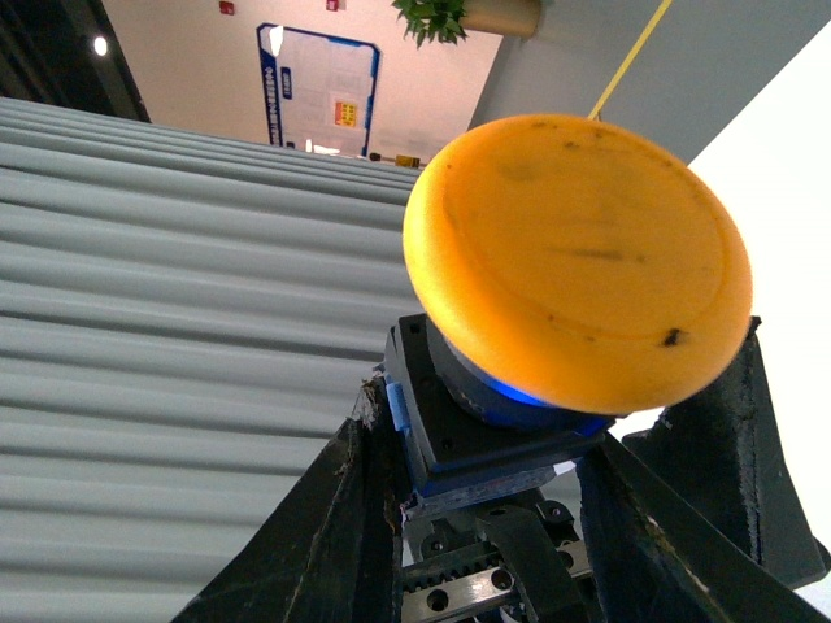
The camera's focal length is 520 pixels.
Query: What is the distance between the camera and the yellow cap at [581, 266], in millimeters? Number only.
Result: 62
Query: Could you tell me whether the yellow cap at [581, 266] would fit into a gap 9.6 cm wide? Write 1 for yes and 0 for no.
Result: 1
